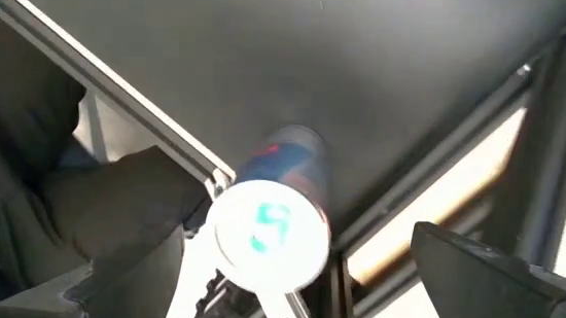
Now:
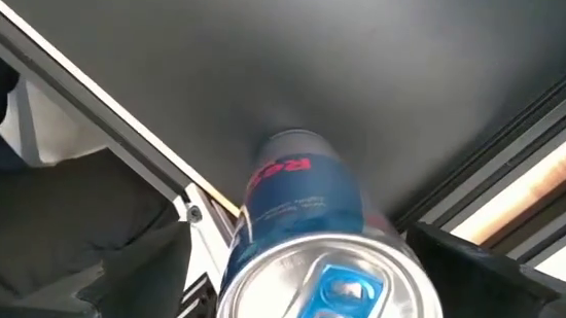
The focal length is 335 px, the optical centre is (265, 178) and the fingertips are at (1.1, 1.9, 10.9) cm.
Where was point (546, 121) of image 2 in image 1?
[474, 120]
